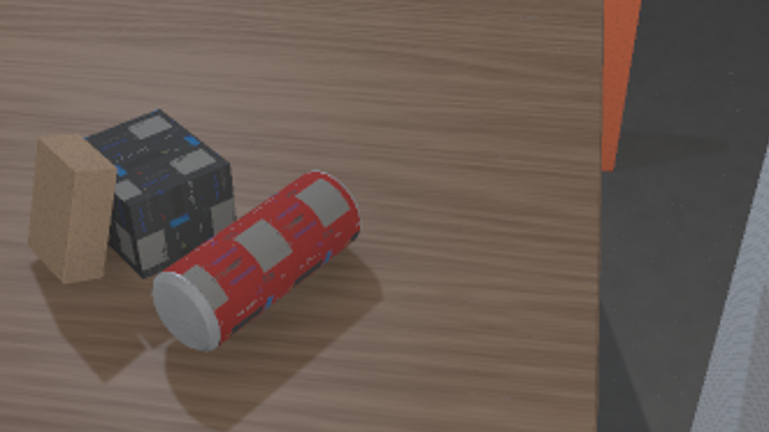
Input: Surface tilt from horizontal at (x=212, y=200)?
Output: ~90°.
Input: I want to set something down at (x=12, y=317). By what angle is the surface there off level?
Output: ~0°.
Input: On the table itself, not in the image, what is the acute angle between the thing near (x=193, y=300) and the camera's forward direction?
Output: ~38°.
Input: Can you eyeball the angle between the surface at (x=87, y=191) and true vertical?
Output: ~1°.
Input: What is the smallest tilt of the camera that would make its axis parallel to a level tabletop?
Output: ~37°.
